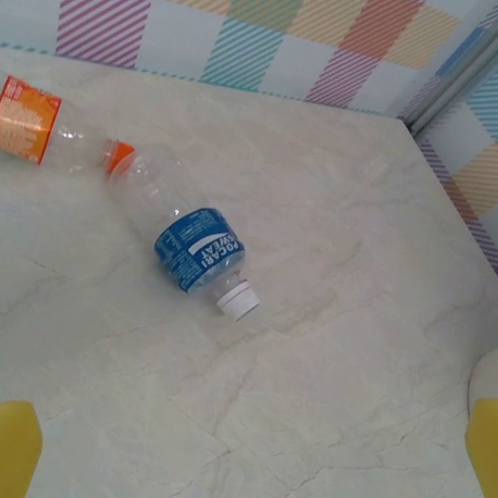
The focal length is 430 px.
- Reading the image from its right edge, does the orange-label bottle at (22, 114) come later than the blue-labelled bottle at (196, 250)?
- yes
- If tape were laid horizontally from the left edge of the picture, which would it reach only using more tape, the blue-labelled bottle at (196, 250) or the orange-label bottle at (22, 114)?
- the blue-labelled bottle
